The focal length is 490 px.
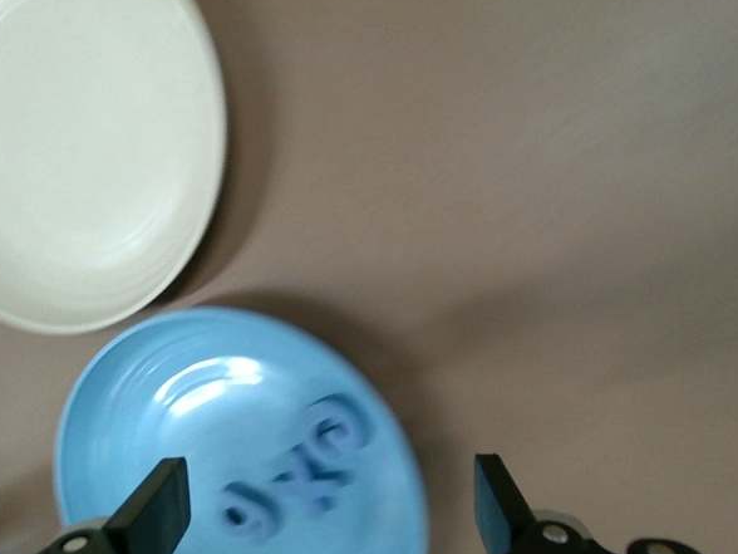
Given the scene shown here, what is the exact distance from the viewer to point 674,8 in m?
0.193

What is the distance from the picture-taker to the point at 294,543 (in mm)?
247

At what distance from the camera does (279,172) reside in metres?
0.235

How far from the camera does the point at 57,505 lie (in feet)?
0.951

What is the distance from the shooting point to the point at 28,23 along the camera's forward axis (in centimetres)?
24.7

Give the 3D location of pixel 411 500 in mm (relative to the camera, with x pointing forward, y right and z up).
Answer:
(223, 20, -104)

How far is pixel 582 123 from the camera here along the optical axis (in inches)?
8.04

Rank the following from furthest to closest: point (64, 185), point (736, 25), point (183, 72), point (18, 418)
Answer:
point (18, 418) → point (64, 185) → point (183, 72) → point (736, 25)

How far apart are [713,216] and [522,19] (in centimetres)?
11.3

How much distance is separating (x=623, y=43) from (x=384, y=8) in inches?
3.98

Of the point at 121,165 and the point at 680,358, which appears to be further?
the point at 121,165

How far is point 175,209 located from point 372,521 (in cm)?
18.1

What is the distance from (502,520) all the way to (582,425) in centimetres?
12.0

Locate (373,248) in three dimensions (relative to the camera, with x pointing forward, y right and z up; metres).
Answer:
(0.229, 0.002, 0.014)

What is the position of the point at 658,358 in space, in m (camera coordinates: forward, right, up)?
(0.208, 0.125, -0.035)

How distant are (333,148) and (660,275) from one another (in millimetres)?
154

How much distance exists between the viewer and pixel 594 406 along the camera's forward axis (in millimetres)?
216

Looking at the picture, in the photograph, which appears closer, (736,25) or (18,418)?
(736,25)

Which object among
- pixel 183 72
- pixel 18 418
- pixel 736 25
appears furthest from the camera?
pixel 18 418

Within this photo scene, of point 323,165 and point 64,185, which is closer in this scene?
point 323,165

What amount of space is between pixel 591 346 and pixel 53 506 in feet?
1.054

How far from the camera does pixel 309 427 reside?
235mm

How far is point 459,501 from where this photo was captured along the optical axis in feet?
0.766
